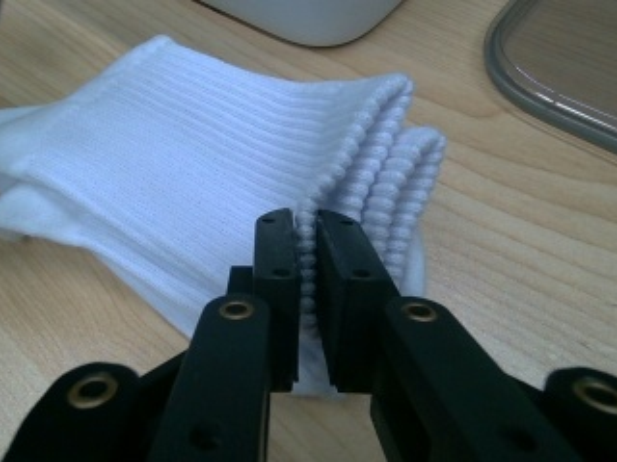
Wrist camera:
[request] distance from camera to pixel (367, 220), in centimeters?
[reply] around 11.2 centimeters
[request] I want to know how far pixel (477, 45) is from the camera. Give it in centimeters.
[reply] around 18.2 centimeters
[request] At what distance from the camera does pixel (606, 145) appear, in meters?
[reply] around 0.156 meters
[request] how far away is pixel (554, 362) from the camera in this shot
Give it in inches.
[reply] around 4.8 inches
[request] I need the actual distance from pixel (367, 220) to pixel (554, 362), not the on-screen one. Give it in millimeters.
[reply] around 66 millimeters
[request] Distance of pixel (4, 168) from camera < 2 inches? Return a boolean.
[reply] false
